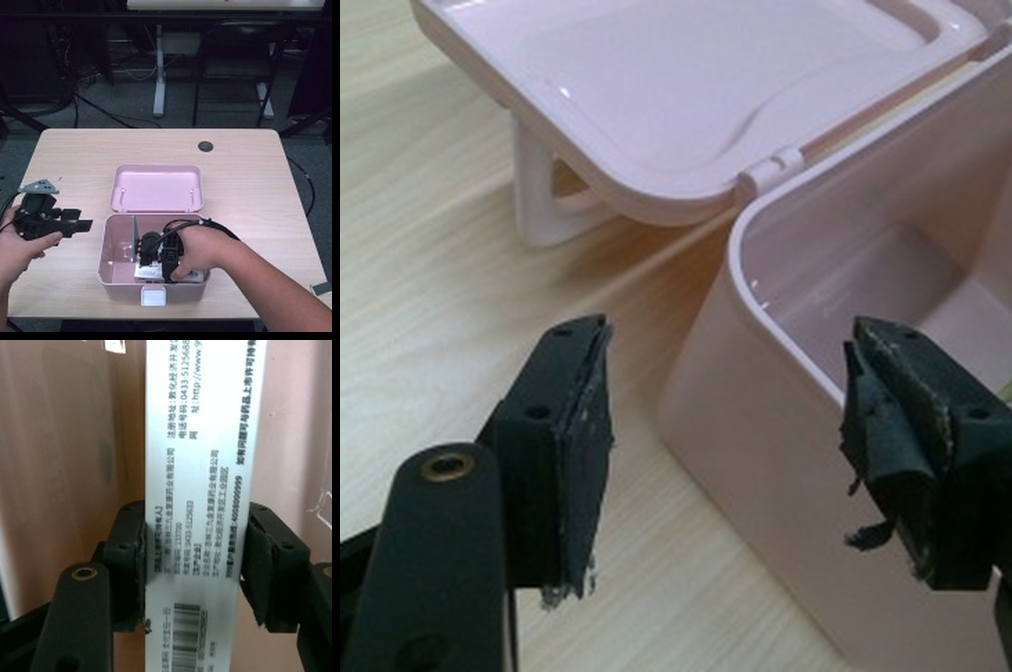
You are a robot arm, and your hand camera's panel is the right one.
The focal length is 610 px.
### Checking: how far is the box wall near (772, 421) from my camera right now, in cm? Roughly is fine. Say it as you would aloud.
Eighteen centimetres

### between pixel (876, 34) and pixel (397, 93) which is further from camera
Pixel (397, 93)

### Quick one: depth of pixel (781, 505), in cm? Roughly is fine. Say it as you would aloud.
Twenty centimetres

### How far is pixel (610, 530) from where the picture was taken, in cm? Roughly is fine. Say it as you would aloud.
Twenty-four centimetres

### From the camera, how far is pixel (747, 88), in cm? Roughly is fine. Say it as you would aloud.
Twenty-three centimetres

